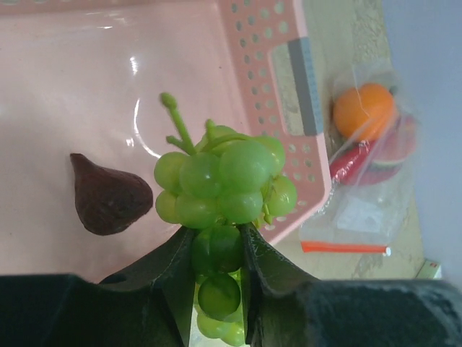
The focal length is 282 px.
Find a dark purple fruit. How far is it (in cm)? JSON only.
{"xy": [108, 193], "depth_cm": 18.1}
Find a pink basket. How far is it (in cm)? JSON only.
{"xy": [87, 87], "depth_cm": 20.1}
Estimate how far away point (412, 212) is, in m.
0.63
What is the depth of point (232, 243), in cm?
11.6
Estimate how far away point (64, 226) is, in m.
0.20
